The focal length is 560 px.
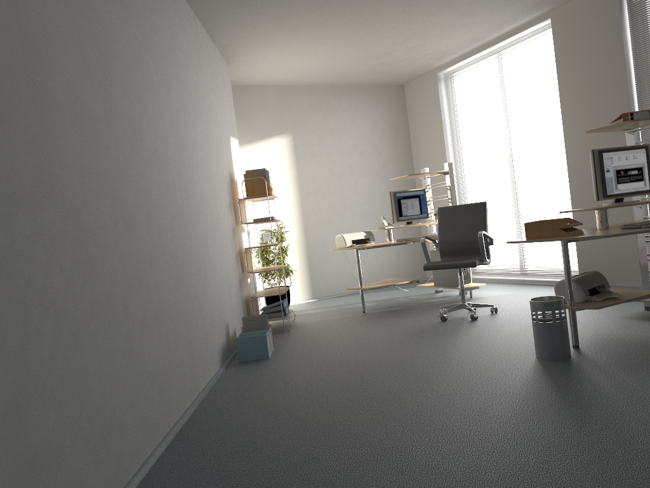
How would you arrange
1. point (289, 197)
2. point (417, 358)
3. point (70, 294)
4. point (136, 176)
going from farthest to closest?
point (289, 197), point (417, 358), point (136, 176), point (70, 294)

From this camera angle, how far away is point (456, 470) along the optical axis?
2.16m

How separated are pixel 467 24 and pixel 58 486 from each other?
588 centimetres

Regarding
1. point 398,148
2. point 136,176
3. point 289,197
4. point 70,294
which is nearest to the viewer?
point 70,294

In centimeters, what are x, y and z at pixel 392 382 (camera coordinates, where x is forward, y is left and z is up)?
(343, -41, -84)

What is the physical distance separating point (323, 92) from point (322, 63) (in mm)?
1080

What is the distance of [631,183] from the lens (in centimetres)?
415

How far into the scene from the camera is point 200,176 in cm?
440

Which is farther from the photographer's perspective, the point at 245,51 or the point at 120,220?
the point at 245,51

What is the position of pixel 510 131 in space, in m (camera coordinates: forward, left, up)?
(7.02, -2.32, 1.41)

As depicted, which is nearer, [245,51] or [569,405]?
[569,405]

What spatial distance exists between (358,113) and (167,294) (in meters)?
5.64

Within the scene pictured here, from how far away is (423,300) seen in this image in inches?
258

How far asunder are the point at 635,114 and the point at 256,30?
3.47 m

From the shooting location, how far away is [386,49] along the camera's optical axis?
6.67 m

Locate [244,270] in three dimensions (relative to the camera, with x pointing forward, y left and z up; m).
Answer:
(5.93, 0.85, -0.28)

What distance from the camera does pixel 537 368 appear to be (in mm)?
3339

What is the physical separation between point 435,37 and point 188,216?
4006 millimetres

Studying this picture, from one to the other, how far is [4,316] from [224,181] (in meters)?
3.83

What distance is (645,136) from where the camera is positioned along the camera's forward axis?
5.36m

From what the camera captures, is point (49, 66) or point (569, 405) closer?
point (49, 66)

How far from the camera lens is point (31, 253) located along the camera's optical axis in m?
1.83

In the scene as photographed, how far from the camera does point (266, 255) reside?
6930 mm
